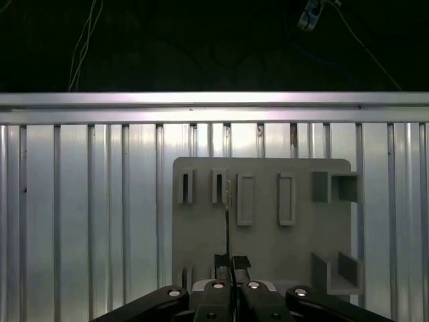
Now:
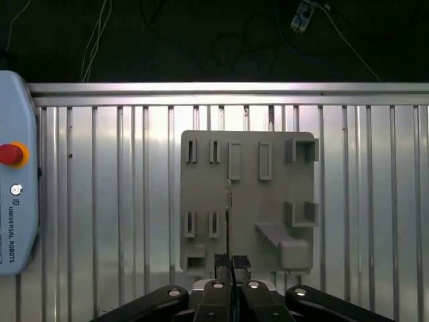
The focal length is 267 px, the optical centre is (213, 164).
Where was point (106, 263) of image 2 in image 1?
out of view
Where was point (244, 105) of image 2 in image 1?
[258, 123]
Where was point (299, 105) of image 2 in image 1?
[331, 123]
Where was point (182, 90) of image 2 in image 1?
[175, 102]
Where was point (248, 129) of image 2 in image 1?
[263, 155]
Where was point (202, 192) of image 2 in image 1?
[202, 241]
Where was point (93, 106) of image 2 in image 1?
[55, 124]
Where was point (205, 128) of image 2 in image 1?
[205, 153]
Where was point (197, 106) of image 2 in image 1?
[194, 123]
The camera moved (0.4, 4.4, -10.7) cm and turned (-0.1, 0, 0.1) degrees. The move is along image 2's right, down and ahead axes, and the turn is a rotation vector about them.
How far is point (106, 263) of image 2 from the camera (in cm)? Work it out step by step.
Match in image 1: out of view, so can't triangulate
Depth by eye ≈ 41.2 cm
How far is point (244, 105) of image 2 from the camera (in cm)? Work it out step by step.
Match in image 1: (258, 123)
Lens distortion: small
Corrected for the turn = (258, 123) rotated by (0.1, 0, -0.1) degrees = (258, 122)
Shift in y = 122 - 105 = 17 px
Pixels from centre = 122 - 164 = -42 px
Depth = (focal length × move down - pixels from centre × move ahead) / shift = (267 × 4.4 - (-42) × (-10.7)) / 17 = (1174.8 - 449.4) / 17 = 725.4 / 17 = 42.7 cm
